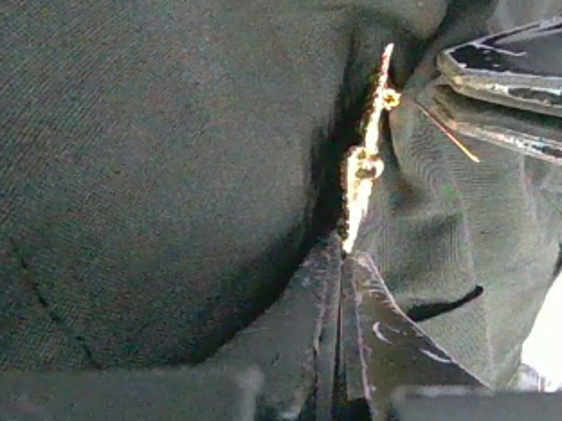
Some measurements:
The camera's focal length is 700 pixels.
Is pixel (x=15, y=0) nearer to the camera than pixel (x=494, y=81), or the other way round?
pixel (x=15, y=0)
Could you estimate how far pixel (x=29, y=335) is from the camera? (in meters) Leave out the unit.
0.086
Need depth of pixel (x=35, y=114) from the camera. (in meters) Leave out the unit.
0.082
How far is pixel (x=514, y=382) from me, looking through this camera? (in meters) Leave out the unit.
0.292
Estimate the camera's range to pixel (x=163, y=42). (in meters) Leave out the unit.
0.098
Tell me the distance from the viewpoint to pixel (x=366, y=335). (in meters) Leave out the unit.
0.095
